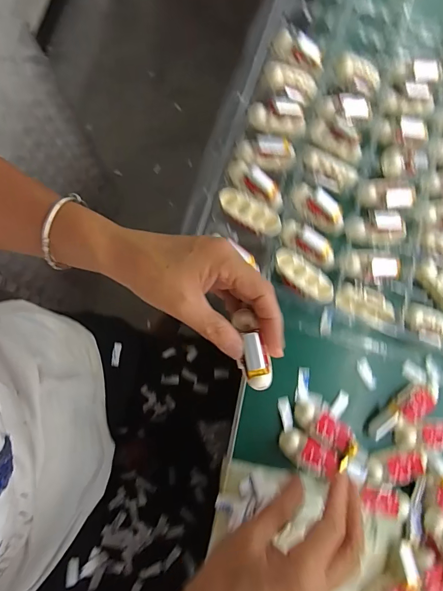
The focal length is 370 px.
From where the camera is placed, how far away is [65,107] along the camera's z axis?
93.2 cm

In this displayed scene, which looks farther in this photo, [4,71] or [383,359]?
[4,71]

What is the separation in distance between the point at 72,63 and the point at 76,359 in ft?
4.114

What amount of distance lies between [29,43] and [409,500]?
3.409 feet

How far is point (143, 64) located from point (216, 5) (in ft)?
2.591

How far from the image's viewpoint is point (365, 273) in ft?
1.304

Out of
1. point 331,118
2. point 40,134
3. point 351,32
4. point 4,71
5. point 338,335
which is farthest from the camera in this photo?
point 40,134

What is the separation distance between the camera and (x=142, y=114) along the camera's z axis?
1223mm

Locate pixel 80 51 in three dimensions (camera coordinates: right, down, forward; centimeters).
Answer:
(-48.8, -81.7, 129.2)

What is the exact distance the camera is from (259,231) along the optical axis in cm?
38.1

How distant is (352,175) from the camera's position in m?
0.418

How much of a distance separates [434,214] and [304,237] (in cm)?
16.0

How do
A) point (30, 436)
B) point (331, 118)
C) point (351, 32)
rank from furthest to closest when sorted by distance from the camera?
point (351, 32) > point (331, 118) > point (30, 436)

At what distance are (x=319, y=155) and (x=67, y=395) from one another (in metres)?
0.369

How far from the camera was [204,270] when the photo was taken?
0.872 feet

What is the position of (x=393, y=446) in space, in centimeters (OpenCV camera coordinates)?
(16.8, 15.1, 36.8)

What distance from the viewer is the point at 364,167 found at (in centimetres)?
42.7

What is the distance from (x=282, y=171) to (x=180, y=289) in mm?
230

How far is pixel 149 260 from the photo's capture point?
0.264 meters

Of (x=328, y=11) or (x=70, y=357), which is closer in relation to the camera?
(x=70, y=357)

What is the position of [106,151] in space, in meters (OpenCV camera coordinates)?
(-0.359, -0.433, 1.155)

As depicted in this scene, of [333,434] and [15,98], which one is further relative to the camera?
[15,98]

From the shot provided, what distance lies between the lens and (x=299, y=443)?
34.5cm
